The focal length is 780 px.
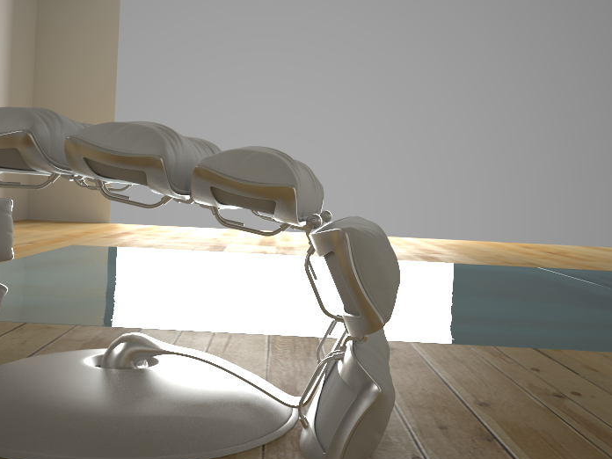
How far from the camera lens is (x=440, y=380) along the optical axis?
1494 millimetres

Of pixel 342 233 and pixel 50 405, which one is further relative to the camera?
pixel 50 405

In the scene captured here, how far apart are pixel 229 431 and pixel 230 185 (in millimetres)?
347

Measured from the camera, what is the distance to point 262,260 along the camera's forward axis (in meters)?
3.85

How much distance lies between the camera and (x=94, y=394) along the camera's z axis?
3.44 feet

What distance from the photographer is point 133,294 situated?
7.95 ft

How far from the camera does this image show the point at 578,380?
1.56 m

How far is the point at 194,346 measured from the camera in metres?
1.68

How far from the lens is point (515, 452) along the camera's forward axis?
109cm

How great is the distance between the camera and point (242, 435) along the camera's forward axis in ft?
3.43

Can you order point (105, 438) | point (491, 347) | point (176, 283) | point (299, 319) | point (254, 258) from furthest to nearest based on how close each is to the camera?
point (254, 258)
point (176, 283)
point (299, 319)
point (491, 347)
point (105, 438)

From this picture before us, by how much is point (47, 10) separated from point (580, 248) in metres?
5.01

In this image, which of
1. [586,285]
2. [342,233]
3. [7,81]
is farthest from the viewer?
[7,81]

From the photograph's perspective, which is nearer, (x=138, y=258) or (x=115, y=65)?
(x=138, y=258)

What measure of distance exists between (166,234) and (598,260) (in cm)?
294

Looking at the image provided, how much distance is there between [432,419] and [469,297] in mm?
1622

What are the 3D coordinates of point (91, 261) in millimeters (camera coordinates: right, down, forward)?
(-934, 140, 3368)

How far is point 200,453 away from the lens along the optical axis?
38.8 inches

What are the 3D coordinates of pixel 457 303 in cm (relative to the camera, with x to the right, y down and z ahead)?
(50, 24, 261)

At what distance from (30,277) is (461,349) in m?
1.59

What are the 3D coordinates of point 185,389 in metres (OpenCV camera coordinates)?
(-0.17, 0.23, 1.10)

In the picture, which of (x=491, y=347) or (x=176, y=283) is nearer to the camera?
(x=491, y=347)

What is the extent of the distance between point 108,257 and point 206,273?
0.70 metres
